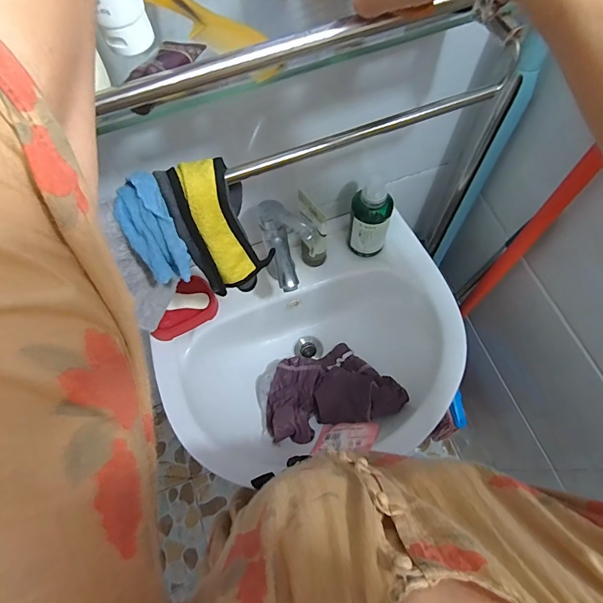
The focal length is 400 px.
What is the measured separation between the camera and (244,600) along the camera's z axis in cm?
17.7

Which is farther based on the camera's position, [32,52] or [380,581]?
[380,581]

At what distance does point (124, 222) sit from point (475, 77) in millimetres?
547

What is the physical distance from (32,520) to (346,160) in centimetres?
67.9

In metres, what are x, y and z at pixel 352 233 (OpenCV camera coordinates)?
(0.097, -0.128, 0.742)

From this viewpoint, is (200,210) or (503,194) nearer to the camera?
(200,210)

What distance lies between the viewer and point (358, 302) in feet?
2.76

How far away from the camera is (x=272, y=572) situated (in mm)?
189

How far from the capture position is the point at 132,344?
0.16 meters

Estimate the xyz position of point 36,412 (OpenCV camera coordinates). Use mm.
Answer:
(-76, 32, 115)

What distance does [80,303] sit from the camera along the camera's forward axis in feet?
0.43

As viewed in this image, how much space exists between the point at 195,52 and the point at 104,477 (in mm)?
293

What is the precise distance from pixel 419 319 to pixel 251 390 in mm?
362

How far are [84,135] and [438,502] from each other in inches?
12.16

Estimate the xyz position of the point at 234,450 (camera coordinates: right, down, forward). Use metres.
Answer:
(-0.115, 0.256, 0.680)

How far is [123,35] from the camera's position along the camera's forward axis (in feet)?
0.98

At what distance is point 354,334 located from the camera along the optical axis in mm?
855

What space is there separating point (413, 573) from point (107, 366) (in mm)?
187

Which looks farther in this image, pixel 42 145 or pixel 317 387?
pixel 317 387

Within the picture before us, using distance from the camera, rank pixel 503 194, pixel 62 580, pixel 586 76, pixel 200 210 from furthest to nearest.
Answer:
1. pixel 503 194
2. pixel 200 210
3. pixel 586 76
4. pixel 62 580

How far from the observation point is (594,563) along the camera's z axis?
19.1cm

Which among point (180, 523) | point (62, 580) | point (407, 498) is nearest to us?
point (62, 580)

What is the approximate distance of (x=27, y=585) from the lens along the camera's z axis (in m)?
0.11
